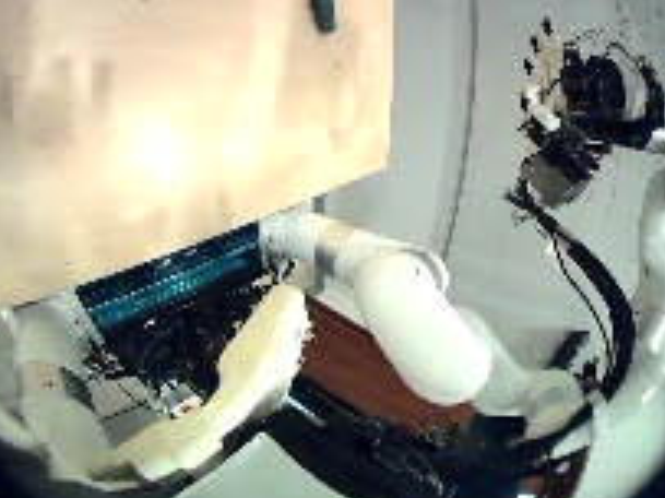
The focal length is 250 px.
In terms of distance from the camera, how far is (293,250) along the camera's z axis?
444 millimetres

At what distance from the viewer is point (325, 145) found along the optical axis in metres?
0.450

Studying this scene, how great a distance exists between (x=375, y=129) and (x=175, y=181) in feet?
1.593

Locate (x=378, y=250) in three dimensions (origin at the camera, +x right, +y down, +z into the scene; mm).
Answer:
(64, 4, 354)

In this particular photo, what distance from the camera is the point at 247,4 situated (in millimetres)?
204

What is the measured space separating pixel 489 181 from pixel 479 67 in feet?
1.529

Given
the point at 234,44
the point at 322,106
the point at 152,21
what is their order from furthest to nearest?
the point at 322,106 → the point at 234,44 → the point at 152,21

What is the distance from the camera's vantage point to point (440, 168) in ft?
3.322

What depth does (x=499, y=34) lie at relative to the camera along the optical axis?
1.865 feet

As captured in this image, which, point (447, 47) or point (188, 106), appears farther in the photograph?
point (447, 47)

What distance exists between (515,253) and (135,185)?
4.065 ft

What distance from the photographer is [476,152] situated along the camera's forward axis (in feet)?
2.822

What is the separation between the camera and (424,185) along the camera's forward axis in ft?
3.602

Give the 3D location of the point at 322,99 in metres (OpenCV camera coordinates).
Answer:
(-0.018, -0.264, 0.390)

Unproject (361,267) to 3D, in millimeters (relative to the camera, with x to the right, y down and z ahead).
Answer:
(37, 24, 328)

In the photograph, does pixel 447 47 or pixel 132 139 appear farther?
pixel 447 47

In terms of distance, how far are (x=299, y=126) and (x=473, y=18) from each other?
3.039ft

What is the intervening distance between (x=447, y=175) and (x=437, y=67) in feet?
1.569

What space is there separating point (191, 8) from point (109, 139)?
6.98 inches

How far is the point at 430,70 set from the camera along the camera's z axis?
0.811 metres

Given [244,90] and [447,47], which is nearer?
[244,90]

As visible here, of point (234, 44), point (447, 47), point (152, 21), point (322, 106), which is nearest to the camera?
point (152, 21)

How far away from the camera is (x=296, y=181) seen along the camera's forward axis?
16.92 inches
